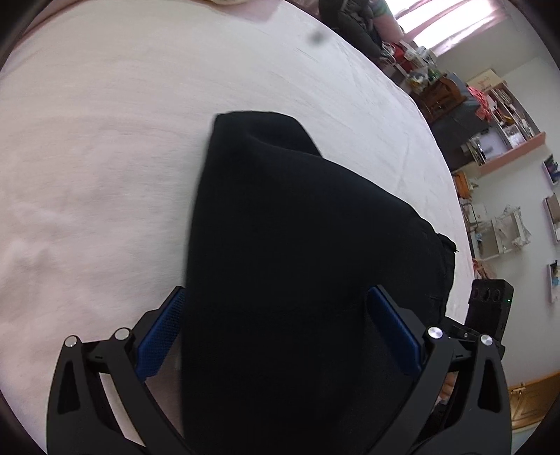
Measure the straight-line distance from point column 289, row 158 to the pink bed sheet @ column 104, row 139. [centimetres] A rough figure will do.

Around 14cm, point to point.

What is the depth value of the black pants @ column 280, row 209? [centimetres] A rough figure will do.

That's 13cm.

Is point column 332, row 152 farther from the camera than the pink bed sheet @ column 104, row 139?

yes

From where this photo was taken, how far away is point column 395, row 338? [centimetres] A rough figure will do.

I'd say 8cm.

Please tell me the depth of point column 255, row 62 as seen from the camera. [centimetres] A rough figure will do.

24cm from the camera.

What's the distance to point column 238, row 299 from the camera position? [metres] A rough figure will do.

Roughly 0.10m.

